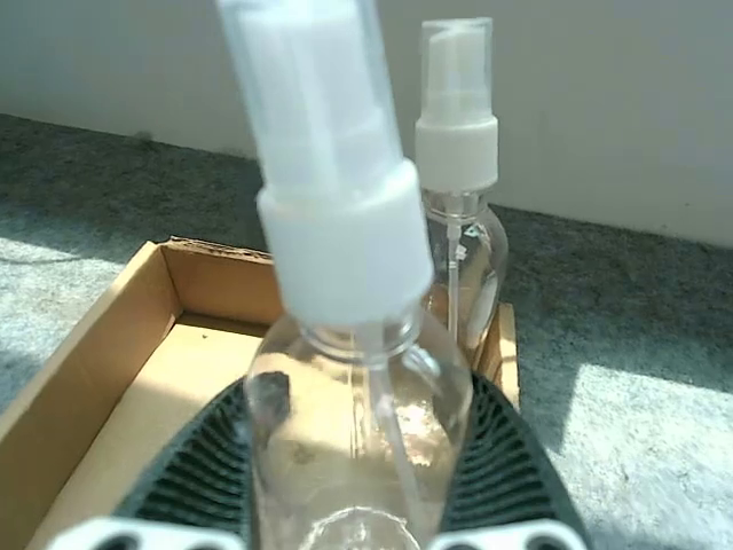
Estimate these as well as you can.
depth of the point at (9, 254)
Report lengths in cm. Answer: 26.5 centimetres
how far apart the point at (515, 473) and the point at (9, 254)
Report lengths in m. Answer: 0.280 metres
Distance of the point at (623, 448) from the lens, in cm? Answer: 20.7 centimetres
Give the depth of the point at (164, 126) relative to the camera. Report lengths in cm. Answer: 34.8 centimetres
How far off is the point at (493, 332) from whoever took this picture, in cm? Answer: 19.9 centimetres
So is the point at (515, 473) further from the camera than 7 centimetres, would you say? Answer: yes
